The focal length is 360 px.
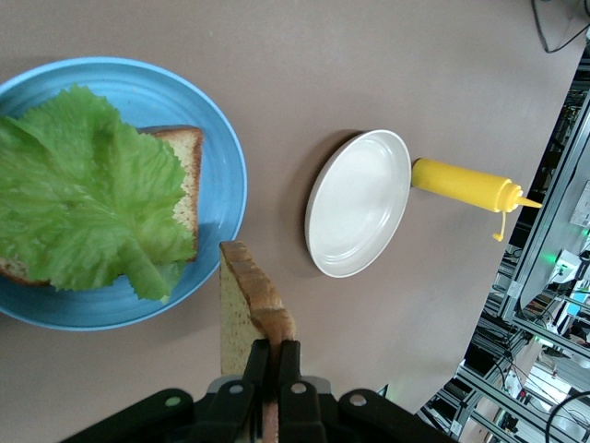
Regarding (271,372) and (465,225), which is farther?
(465,225)

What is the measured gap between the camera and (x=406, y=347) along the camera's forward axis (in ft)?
2.789

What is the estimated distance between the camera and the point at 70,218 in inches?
8.90

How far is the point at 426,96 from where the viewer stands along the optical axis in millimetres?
516

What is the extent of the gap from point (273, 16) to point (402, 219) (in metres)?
0.390

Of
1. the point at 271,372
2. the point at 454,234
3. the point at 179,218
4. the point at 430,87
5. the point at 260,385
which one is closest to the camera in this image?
the point at 260,385

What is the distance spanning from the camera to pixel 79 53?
0.746 feet

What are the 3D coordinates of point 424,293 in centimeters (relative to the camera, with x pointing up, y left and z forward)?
(-15.4, -28.4, 80.1)

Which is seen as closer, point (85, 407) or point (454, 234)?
point (85, 407)

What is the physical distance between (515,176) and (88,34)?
1.030m

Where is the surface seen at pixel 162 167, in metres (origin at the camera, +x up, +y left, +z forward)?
(0.039, 0.092, 0.241)

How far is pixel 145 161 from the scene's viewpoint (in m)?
0.234

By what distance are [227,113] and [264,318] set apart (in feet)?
0.703

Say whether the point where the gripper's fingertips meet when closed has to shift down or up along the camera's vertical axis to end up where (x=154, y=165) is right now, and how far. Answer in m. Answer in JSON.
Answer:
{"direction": "up", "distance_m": 0.102}

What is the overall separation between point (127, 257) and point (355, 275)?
37.9cm

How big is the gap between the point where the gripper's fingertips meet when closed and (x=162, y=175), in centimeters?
14.9

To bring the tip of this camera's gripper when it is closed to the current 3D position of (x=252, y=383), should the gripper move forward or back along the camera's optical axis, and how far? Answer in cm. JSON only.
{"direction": "back", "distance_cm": 4.0}

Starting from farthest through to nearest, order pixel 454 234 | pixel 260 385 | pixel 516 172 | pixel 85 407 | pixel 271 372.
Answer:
pixel 516 172 > pixel 454 234 > pixel 85 407 > pixel 271 372 > pixel 260 385

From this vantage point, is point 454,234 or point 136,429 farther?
point 454,234

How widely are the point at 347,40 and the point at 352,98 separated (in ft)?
0.205

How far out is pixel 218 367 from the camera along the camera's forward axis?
421mm

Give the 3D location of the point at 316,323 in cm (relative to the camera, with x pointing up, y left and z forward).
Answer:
(-14.6, -2.8, 53.4)

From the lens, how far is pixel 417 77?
484 mm

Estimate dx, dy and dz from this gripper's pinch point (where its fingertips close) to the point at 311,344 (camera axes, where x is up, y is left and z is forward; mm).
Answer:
(-120, -30, 381)

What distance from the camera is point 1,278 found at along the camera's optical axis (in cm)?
22.7

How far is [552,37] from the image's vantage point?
77.2 cm

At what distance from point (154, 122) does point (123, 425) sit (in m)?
0.223
